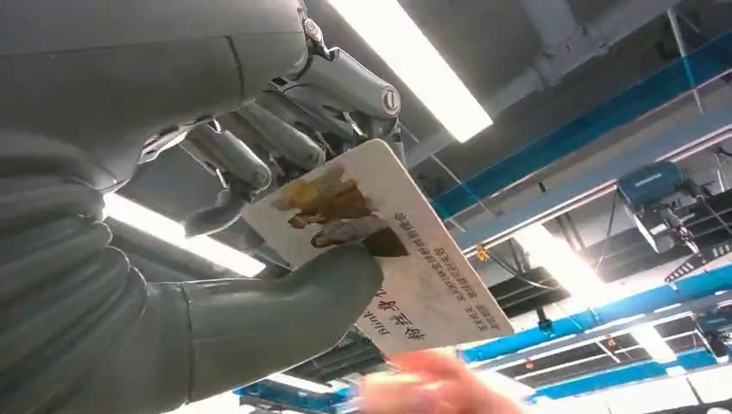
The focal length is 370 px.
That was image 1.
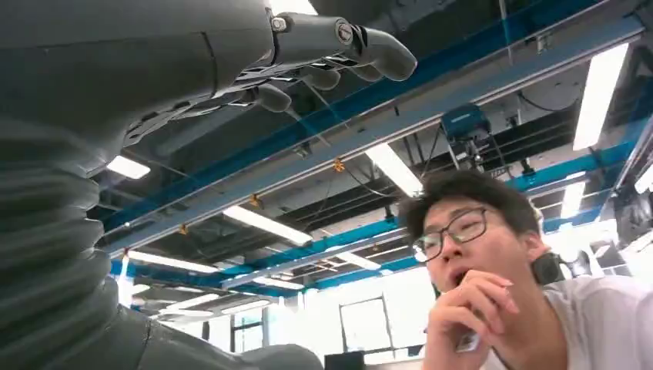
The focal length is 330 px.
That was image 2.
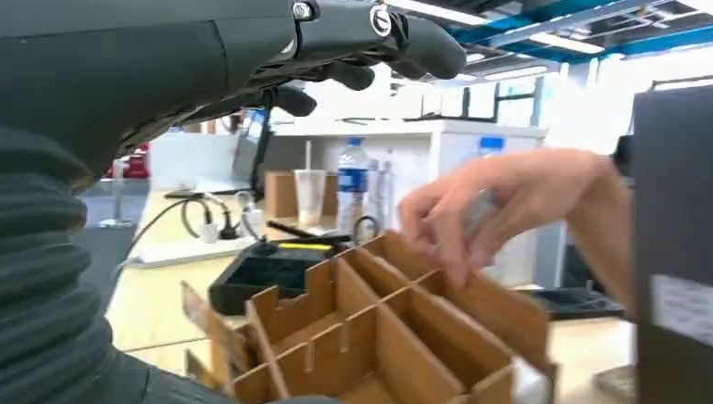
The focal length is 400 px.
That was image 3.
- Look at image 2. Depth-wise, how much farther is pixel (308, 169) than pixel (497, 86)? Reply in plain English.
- By about 0.60 meters.
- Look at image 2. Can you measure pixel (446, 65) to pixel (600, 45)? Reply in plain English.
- roughly 0.87 meters
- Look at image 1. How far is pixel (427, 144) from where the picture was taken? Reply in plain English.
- 2.37 meters or so.
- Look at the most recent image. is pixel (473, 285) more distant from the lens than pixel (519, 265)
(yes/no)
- no
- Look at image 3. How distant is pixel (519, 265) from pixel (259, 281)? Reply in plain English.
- That's roughly 0.39 meters.
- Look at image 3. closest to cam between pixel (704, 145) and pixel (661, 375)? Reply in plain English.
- Pixel (704, 145) is the nearer one.
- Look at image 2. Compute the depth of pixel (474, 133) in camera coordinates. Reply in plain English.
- That's 2.09 meters.
